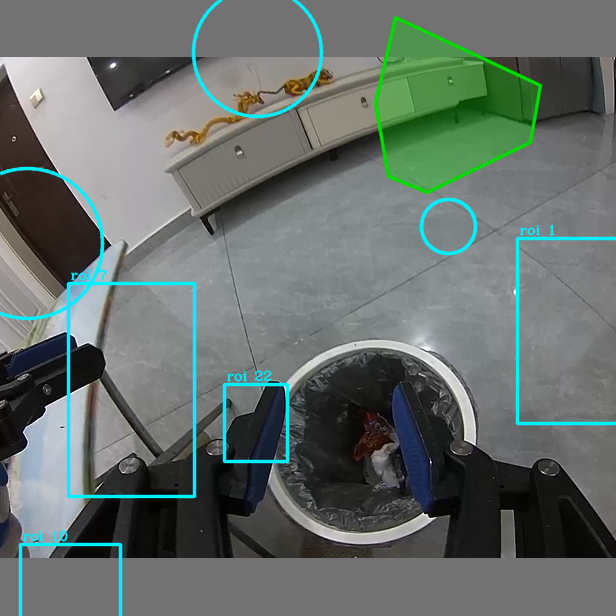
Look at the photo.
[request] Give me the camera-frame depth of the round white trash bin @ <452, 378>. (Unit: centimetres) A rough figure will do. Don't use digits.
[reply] Thirty centimetres.
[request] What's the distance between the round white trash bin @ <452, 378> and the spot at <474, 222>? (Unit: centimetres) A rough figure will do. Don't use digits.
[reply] Seventy-one centimetres.
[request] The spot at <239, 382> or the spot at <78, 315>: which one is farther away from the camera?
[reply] The spot at <239, 382>.
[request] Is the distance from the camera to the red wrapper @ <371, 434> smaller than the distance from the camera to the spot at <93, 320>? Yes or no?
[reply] No.
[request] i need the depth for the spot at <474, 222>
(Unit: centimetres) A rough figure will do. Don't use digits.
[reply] Eighty-two centimetres.
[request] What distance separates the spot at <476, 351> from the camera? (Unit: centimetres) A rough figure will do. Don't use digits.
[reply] Fifty-seven centimetres.
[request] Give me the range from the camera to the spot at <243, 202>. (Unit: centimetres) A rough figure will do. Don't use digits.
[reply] One hundred fifty centimetres.
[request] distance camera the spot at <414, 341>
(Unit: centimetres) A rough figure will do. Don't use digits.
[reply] Sixty-five centimetres.
